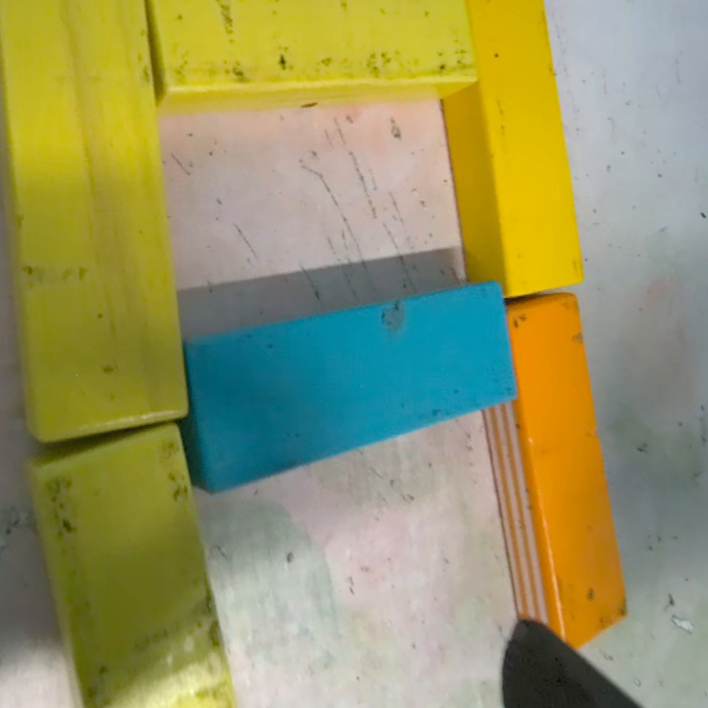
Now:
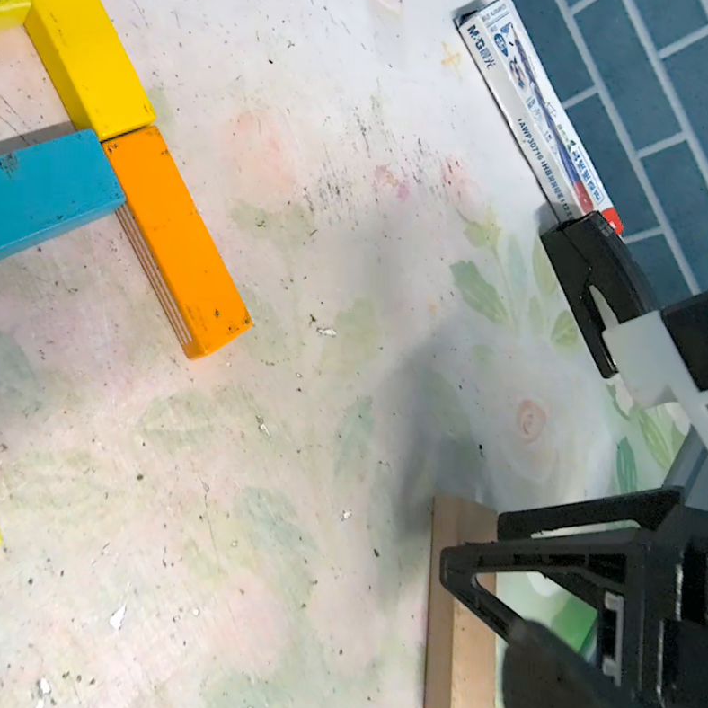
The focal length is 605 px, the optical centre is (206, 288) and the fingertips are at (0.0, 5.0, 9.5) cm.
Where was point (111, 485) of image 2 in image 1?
out of view
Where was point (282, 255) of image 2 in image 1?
[656, 499]
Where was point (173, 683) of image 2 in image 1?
out of view
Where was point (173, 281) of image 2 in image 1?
[547, 534]
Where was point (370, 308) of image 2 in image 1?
out of view
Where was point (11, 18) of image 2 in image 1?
[438, 90]
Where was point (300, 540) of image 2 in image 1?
out of view
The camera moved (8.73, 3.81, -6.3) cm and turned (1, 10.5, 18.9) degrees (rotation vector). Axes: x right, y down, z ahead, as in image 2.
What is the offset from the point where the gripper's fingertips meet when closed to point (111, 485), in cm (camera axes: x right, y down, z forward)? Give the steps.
Match in image 1: out of view, so can't triangulate
Estimated depth ≈ 21.9 cm
Right of the camera ≈ -3.4 cm
Down from the camera ≈ 6.6 cm
From the fingertips = (right, down, depth) - fingertips = (-3.4, 6.6, 21.9) - (0.0, 5.0, 9.5) = (-3.4, 1.6, 12.4) cm
Is that point where the fingertips would close? no
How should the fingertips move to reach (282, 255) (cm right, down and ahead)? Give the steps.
Match in image 1: (656, 499)
Lens distortion: small
With the camera's turn undone = (656, 499) rotated by (-1, -10.5, -18.9) degrees = (544, 363)
Shift in x = 544 - 282 = 262 px
Pixels from centre = 544 - 206 = 338 px
Depth = (focal length * move right - pixels from centre * move ahead) / shift = (605 * 8.73 - 338 * (-6.3)) / 262 = (5281.65 - (-2129.4)) / 262 = 7411.05 / 262 = 28.3 cm
Right of the camera ≈ 3.6 cm
Down from the camera ≈ -1.4 cm
From the fingertips = (right, down, depth) - fingertips = (3.6, -1.4, 28.3) - (0.0, 5.0, 9.5) = (3.6, -6.4, 18.8) cm
Is that point where the fingertips would close? no
